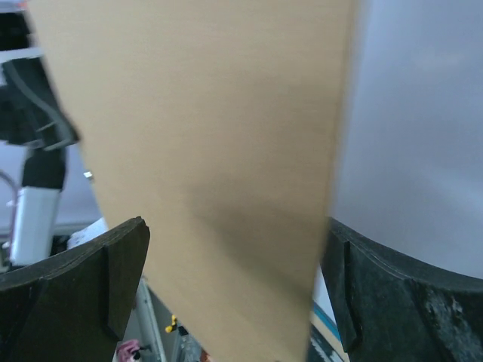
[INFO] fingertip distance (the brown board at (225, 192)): 1.9 cm
